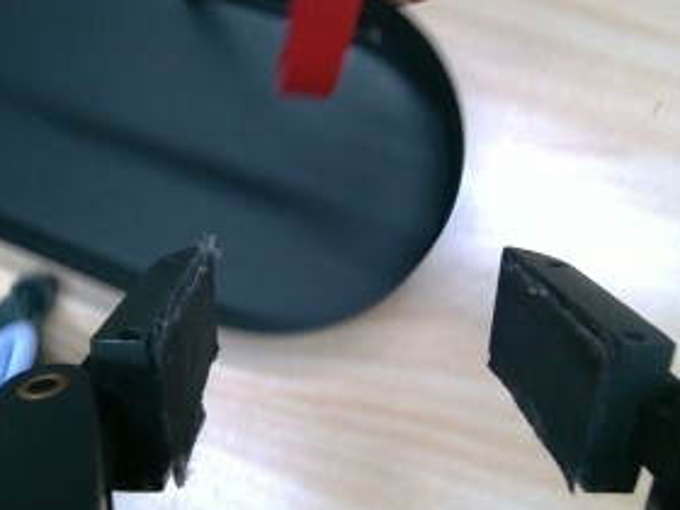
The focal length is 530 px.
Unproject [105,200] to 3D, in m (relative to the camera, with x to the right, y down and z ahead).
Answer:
(-0.106, -0.025, 0.234)

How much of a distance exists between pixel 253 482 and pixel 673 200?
0.212 meters

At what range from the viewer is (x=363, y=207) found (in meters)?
0.231

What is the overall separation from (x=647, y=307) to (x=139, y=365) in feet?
0.712

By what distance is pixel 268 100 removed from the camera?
0.240m

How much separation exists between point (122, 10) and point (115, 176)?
0.084m

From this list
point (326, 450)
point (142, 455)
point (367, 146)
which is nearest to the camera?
point (142, 455)

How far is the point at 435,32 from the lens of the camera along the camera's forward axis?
24.7cm

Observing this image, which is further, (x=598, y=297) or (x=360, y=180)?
(x=360, y=180)

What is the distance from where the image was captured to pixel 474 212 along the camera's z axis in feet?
0.758

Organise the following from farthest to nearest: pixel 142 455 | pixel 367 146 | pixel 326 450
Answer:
pixel 367 146 > pixel 326 450 > pixel 142 455

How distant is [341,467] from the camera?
21.3 centimetres

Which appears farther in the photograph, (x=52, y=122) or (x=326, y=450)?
(x=52, y=122)

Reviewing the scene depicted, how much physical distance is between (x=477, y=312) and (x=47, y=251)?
0.189 metres

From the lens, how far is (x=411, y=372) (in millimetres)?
219

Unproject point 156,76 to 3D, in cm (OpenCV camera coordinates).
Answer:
(-8.6, -8.4, 24.5)

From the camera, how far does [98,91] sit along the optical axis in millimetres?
244

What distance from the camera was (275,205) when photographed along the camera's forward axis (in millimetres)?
232

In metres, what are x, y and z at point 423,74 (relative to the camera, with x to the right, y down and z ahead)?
(0.036, -0.078, 0.232)

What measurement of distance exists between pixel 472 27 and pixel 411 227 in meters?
0.098

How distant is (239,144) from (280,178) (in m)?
0.025

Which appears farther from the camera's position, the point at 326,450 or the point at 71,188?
the point at 71,188

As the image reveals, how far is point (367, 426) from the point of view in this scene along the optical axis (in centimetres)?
21.6
